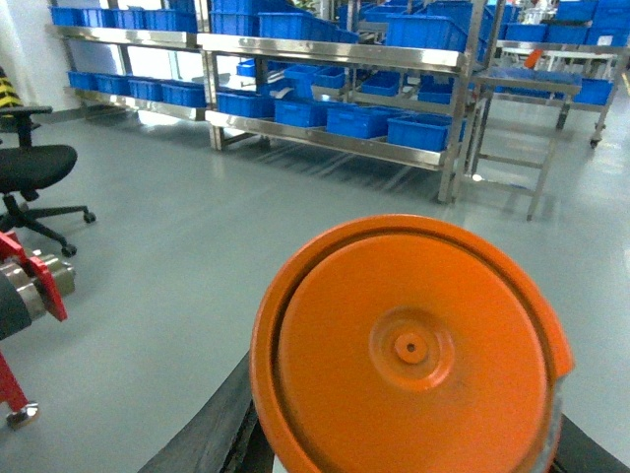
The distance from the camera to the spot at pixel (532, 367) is 6.5 centimeters.
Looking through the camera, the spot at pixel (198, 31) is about 288.4 centimeters away.
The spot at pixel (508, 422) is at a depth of 6.4 centimeters.
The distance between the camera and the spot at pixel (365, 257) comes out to 6.6 centimeters.
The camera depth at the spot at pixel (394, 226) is 6.7 centimeters.
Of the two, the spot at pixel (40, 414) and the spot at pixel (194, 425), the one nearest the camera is the spot at pixel (194, 425).
